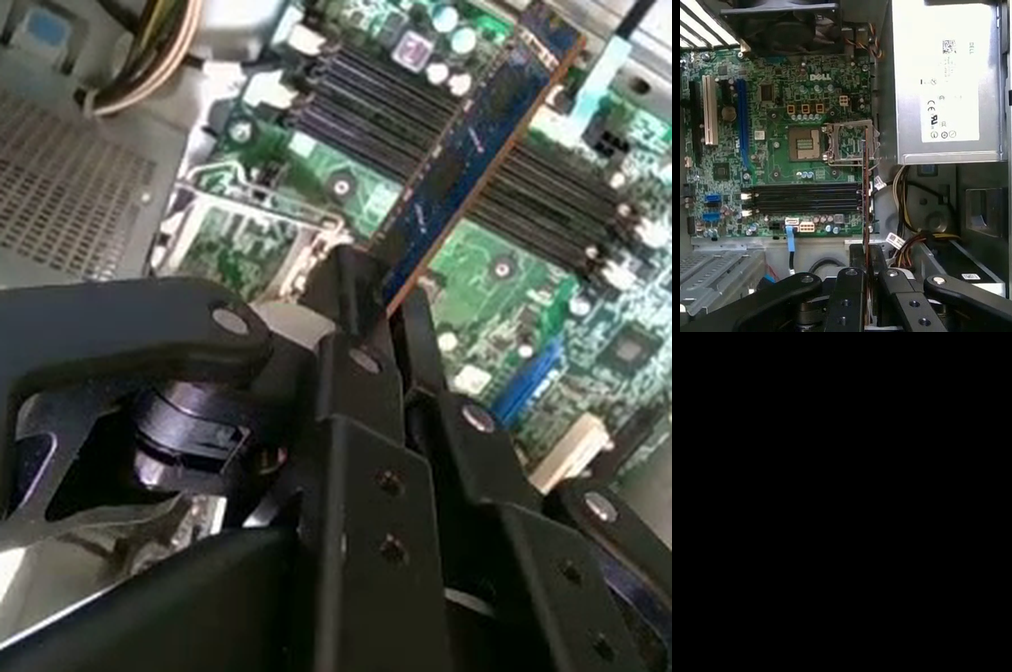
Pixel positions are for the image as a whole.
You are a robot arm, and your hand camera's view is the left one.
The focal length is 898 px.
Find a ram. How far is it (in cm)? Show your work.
Position in the image: (480, 136)
Edge pixels: (385, 277), (560, 19)
Size in pixels = √((560 − 385)² + (277 − 19)²) = 312 px
True size ≈ 4.9 cm
Distance from the camera = focal length × true size ÷ size in pixels = 898 × 4.9 ÷ 312 = 14.1 cm
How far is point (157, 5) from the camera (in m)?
0.306
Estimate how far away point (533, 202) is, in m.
0.344
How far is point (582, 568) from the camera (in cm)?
9.3
